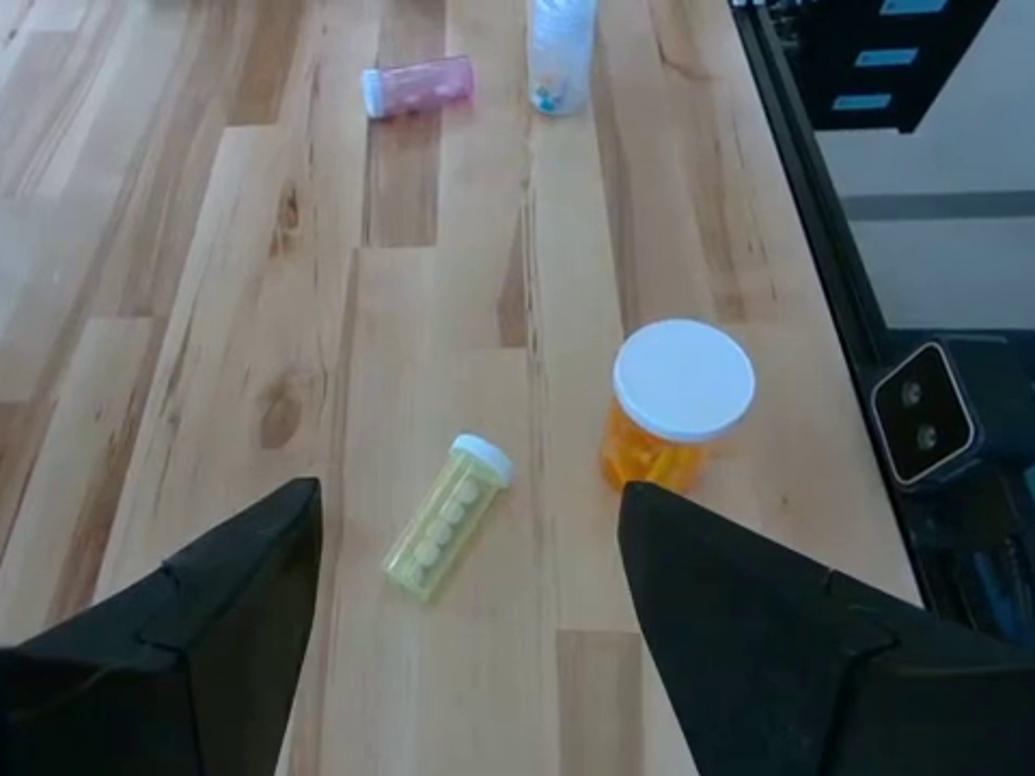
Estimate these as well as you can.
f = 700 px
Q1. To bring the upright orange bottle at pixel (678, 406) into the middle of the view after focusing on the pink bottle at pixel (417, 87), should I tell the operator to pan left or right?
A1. right

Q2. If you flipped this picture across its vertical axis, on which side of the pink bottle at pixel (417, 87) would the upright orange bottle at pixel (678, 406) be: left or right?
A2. left

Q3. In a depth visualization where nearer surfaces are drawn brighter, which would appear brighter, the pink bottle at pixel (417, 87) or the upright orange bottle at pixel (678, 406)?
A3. the upright orange bottle

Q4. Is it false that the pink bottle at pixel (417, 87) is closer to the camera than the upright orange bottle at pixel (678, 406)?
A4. yes

